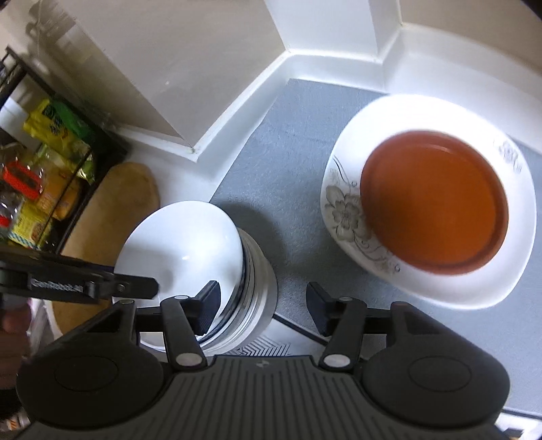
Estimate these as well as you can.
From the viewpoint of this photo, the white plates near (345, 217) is 8 inches away.
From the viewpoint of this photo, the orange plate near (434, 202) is 8 inches away.
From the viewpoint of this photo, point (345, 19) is 9 inches away.
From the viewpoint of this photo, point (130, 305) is 3 inches away.
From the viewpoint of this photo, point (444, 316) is 6 inches away.
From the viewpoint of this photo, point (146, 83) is 8 inches away.
